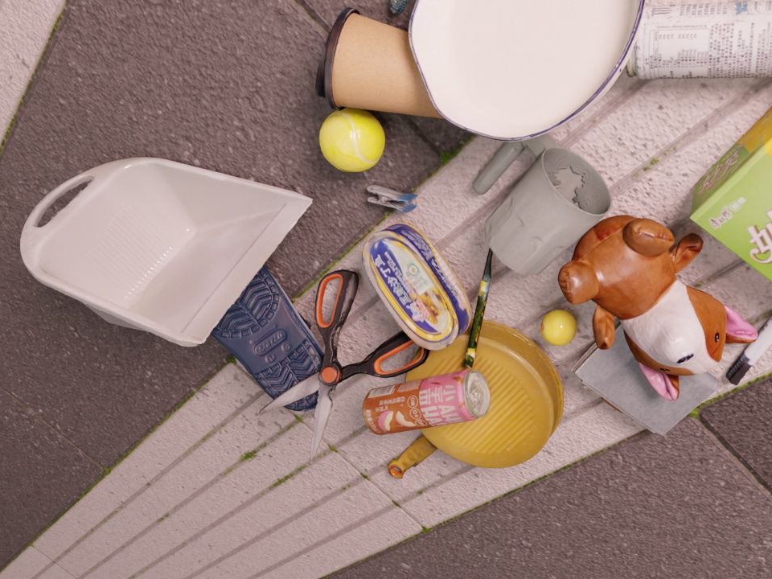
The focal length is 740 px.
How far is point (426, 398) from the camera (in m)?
0.837
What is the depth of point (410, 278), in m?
0.792
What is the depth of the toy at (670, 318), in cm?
72.2
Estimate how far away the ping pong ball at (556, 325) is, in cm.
81.7
